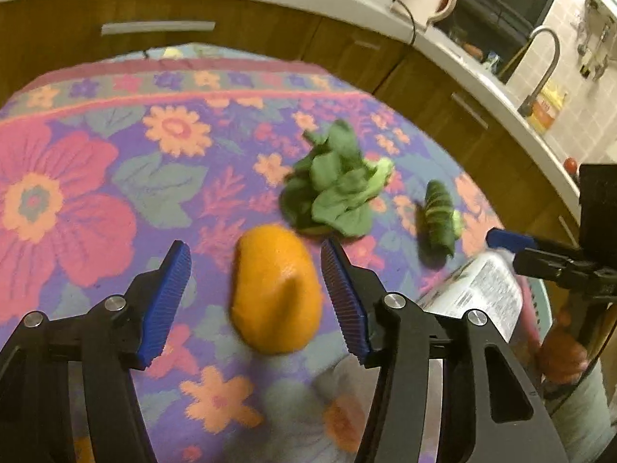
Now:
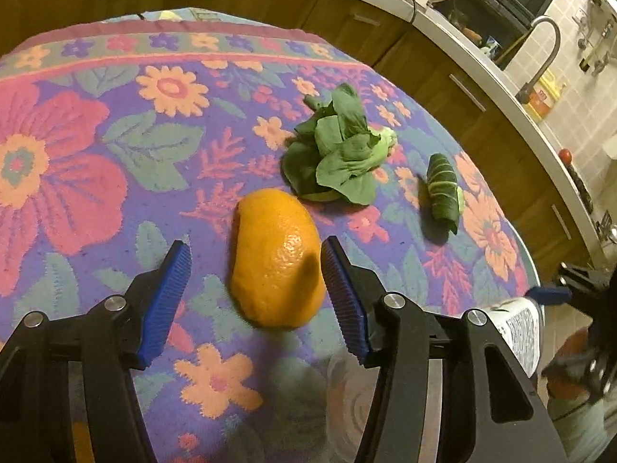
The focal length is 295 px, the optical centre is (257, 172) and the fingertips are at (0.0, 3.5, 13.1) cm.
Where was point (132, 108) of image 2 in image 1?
[139, 149]
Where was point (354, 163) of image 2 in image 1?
[350, 196]
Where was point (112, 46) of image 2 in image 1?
[119, 86]
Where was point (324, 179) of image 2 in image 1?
[321, 214]
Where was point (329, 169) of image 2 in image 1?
[325, 204]
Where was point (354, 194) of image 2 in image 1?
[350, 226]
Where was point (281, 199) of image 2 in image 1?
[279, 234]
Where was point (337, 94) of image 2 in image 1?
[333, 131]
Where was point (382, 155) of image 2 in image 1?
[378, 186]
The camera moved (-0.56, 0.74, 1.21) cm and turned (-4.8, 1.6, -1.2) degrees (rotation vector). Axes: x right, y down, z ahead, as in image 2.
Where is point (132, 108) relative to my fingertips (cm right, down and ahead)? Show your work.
Match in image 1: (139, 149)
Lens distortion: too large to triangulate
Estimated depth ≈ 16.8 cm
Right of the camera ≈ -7.8 cm
Down from the camera ≈ -4.0 cm
Offset = (right, down, depth) - fingertips = (-7.8, -4.0, 16.8) - (0.0, 3.5, 13.1) = (-7.8, -7.5, 3.7) cm
If I closed now, would that point be between the fingertips? no
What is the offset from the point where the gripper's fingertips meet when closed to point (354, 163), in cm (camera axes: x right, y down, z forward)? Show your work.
Match in image 1: (350, 196)
Lens distortion: small
With the camera's turn undone = (350, 196) rotated by (4.8, -1.6, 1.2) degrees = (340, 173)
Parallax in x = 340 - 354 = -14 px
Pixels from centre = 340 - 257 = 83 px
Depth = (focal length · move right - pixels from centre · move ahead) / parallax = (295 · (-0.56) - 83 · 1.21) / (-14) = (-165.2 - 100.43) / (-14) = -265.63 / (-14) = 19.0 cm
Right of the camera ≈ 6.5 cm
Down from the camera ≈ -0.6 cm
Offset = (right, down, depth) - fingertips = (6.5, -0.6, 19.0) - (0.0, 3.5, 13.1) = (6.5, -4.1, 5.9) cm
If I closed now, would that point be between the fingertips? no
